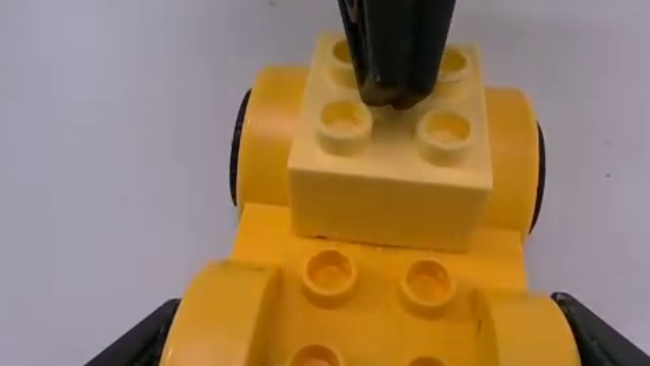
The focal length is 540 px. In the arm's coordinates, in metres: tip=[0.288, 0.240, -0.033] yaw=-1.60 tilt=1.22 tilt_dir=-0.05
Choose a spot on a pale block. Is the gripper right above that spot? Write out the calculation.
Pale block: at (388, 198)
Spot straight below the gripper: (365, 327)
Error right in the image ≈ 0.002 m
Error up in the image ≈ 0.011 m
Image right, in the arm's axes = (cos(yaw), sin(yaw)) = (cos(-1.60), sin(-1.60)) = (-0.029, -1.000)
Image up, in the arm's axes = (-sin(yaw), cos(yaw)) = (1.000, -0.029)
Move = error right × image right + error up × image up = 0.002 × (-0.029, -1.000) + 0.011 × (1.000, -0.029) = (0.011, -0.002) m
Goal = tip + move = (0.288, 0.240) + (0.011, -0.002) = (0.299, 0.238) m
Length of the move = √(0.011² + (-0.002)²) = 0.011 m
Lined up (within 0.02 m)? 0.011 < 0.02, so yes
